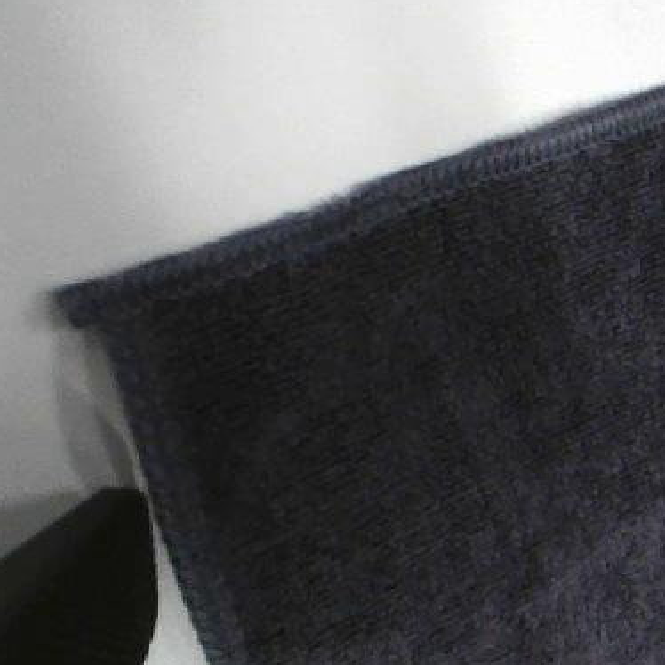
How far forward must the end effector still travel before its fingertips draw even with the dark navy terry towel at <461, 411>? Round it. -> approx. 4 cm
